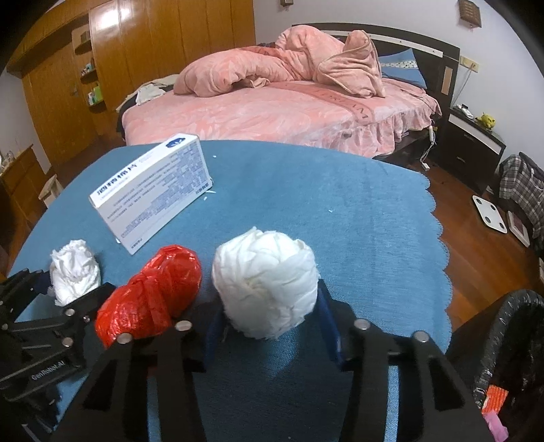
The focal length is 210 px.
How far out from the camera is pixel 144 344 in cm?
6.2

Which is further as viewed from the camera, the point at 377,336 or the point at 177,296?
the point at 177,296

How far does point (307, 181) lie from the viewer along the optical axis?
19.7 centimetres

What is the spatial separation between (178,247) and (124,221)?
0.175ft

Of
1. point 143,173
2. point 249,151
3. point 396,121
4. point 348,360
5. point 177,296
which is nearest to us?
point 348,360

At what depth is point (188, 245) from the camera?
151 millimetres

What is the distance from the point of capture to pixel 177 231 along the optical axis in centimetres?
16.1

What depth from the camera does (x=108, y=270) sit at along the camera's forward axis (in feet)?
0.445

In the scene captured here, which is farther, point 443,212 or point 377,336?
point 443,212

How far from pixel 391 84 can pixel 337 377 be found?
5.348ft

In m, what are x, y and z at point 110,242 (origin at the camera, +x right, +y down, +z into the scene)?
(-0.155, 0.019, 0.157)

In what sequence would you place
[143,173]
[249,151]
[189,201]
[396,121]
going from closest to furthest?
[143,173], [189,201], [249,151], [396,121]

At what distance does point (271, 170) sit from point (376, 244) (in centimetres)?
12.6

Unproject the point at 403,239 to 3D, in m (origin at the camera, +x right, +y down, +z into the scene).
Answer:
(0.106, 0.014, 0.144)

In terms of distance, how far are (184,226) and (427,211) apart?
232 millimetres

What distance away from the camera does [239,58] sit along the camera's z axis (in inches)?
25.69

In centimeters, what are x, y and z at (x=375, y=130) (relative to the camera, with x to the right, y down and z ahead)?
(38.4, -34.3, 66.0)

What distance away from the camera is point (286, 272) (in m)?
0.088

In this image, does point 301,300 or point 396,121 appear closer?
point 301,300

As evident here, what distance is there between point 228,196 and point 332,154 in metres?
0.133

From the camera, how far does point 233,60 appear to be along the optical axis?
25.12 inches

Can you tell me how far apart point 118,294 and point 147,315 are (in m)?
0.021

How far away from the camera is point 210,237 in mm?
156
